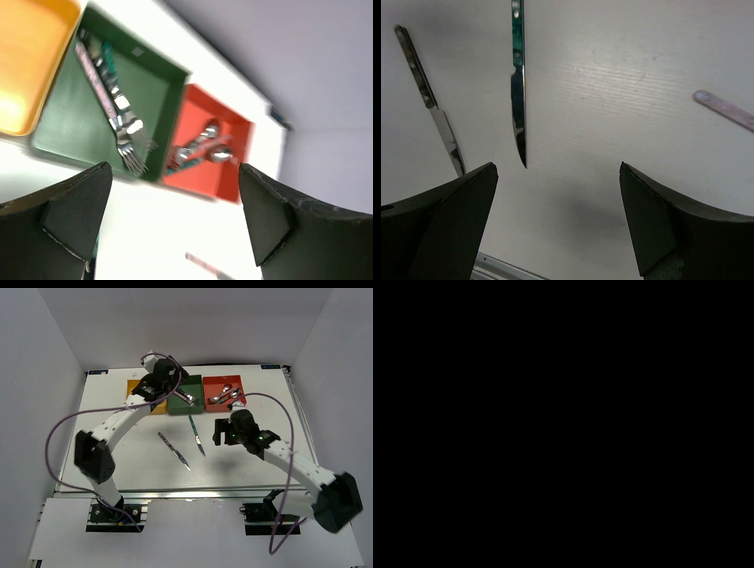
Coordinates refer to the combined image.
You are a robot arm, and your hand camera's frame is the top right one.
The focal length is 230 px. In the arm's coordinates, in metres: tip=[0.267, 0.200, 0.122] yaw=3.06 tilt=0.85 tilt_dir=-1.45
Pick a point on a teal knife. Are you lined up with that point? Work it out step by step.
Teal knife: pixel (518, 110)
Spot straight below the gripper: (584, 152)
Error right in the image ≈ -0.080 m
Error up in the image ≈ 0.049 m
Image right, in the arm's axes = (cos(yaw), sin(yaw)) = (cos(3.06), sin(3.06)) = (-0.997, 0.082)
Image up, in the arm's axes = (-sin(yaw), cos(yaw)) = (-0.082, -0.997)
Move = error right × image right + error up × image up = -0.080 × (-0.997, 0.082) + 0.049 × (-0.082, -0.997) = (0.076, -0.055) m
New position = tip + move = (0.267, 0.200) + (0.076, -0.055) = (0.343, 0.145) m
Distance to move = √(0.076² + (-0.055)²) = 0.094 m
Lined up (within 0.02 m)? 0.094 ≥ 0.02, so no
